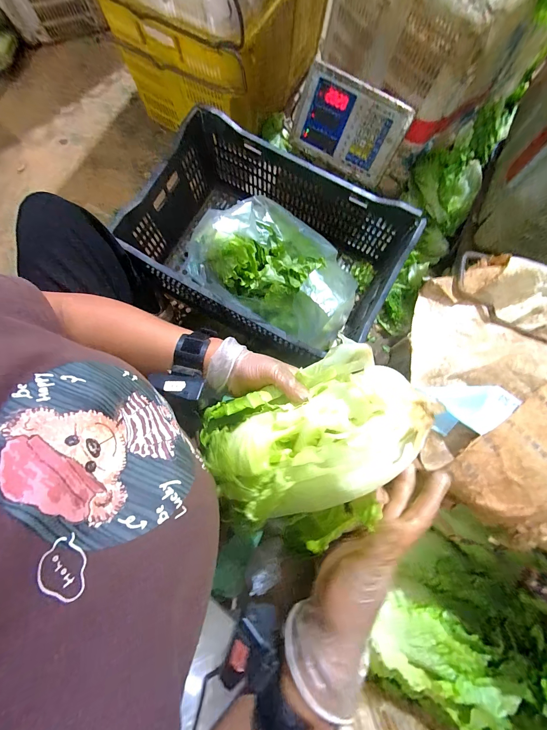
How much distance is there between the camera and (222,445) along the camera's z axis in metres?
0.272

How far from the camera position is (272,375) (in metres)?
0.294

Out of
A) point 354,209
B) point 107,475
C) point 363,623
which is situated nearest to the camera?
point 107,475

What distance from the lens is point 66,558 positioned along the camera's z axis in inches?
5.74

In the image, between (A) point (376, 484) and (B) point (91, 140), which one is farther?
(B) point (91, 140)

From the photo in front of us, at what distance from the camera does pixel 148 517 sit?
0.181m

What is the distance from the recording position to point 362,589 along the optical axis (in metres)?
0.199

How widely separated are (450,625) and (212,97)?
3.995 ft

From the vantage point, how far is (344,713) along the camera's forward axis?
0.656ft

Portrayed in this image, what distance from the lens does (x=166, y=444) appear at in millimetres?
221

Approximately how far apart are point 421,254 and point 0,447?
1.046 metres

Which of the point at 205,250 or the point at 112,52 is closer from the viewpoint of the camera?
the point at 205,250

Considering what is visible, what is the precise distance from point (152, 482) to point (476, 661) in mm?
478

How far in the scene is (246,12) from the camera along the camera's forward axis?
633 millimetres

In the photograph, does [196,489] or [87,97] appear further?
[87,97]

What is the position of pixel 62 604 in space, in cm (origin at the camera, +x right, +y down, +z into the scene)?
(-10.2, 11.5, 13.6)

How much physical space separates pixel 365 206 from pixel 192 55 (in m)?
0.559

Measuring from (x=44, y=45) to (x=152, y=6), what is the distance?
2.508 ft

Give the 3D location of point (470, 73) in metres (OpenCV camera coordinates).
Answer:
(0.473, -0.700, 0.678)

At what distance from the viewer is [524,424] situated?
1.033 feet

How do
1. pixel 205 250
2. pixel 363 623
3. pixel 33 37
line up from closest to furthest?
pixel 363 623
pixel 205 250
pixel 33 37

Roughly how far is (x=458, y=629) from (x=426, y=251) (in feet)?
2.998

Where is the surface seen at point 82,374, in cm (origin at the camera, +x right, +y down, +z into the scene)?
(-13.8, 0.7, 20.4)
